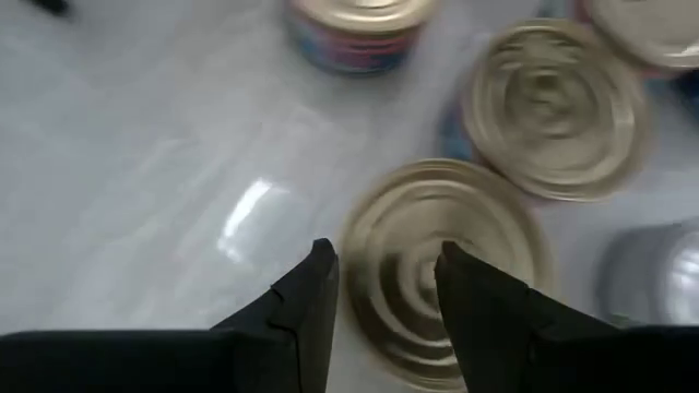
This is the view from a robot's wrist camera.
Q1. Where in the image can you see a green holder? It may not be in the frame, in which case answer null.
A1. null

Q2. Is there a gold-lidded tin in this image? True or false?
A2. true

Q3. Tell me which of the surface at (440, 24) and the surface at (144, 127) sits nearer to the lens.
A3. the surface at (144, 127)

